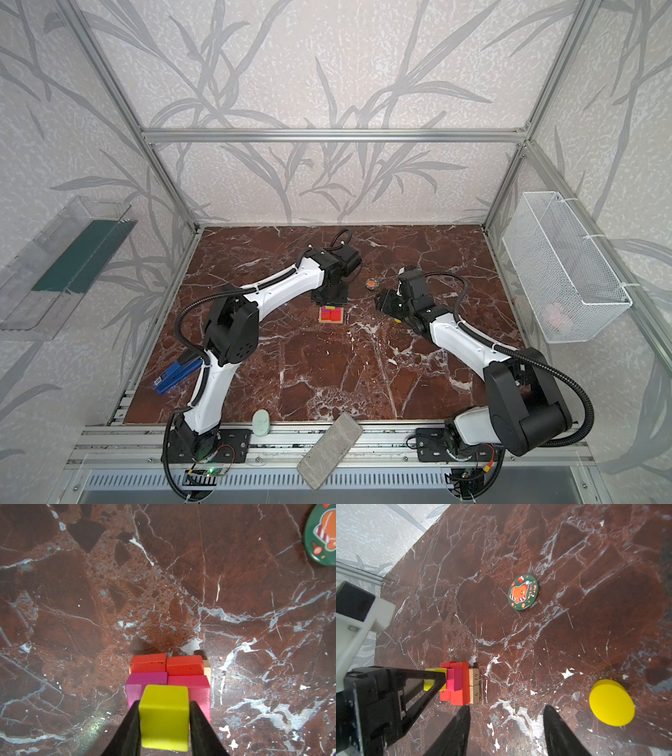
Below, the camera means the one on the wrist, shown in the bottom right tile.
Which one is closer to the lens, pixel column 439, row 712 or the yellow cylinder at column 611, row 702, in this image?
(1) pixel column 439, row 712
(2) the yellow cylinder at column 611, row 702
(2) the yellow cylinder at column 611, row 702
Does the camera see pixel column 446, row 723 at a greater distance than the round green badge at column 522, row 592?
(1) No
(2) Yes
(2) Yes
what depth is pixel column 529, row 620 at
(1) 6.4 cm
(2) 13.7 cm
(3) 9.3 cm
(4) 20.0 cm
(4) 20.0 cm
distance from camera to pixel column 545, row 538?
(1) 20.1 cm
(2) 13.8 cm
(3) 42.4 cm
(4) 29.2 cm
(1) 20.1 cm
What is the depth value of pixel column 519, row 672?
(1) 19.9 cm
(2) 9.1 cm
(1) 19.9 cm
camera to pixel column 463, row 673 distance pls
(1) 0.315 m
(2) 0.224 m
(2) 0.224 m
